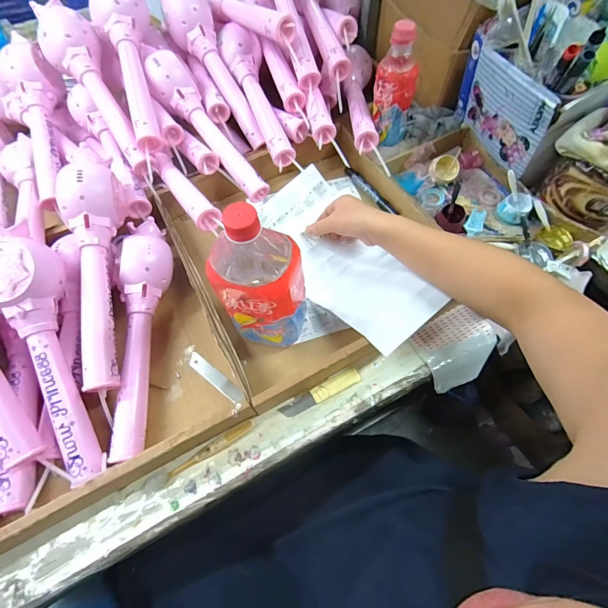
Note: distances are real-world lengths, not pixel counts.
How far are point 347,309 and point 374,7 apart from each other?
0.60m

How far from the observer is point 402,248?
0.42 meters

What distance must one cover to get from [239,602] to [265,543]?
65 millimetres

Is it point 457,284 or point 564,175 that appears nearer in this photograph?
point 457,284

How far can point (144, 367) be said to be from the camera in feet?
1.36

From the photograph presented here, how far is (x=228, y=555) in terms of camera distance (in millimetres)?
438

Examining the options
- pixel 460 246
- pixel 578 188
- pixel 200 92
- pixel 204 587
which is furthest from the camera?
pixel 200 92

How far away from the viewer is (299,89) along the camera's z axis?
1.807 feet

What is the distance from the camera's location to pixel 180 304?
0.49 m

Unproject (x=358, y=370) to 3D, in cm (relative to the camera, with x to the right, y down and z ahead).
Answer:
(7.3, 8.9, 45.0)

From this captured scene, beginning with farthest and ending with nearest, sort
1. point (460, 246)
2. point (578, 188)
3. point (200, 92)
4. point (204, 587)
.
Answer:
point (200, 92) → point (578, 188) → point (204, 587) → point (460, 246)

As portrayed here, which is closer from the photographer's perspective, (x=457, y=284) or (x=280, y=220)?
(x=457, y=284)

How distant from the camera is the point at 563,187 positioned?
490 mm

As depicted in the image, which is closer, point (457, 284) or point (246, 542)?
point (457, 284)

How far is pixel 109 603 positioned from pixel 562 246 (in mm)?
786

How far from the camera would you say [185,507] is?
1.241 feet

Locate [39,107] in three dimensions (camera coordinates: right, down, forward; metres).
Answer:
(-0.419, -0.311, 0.533)

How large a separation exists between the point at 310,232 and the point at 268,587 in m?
0.47

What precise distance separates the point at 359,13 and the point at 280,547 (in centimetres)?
89.9

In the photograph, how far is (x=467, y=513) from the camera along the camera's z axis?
24.6 centimetres

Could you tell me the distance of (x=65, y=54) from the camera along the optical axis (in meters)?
0.51

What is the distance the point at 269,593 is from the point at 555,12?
2.664ft

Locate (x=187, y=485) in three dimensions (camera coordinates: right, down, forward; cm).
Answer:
(-13.5, 20.9, 38.9)
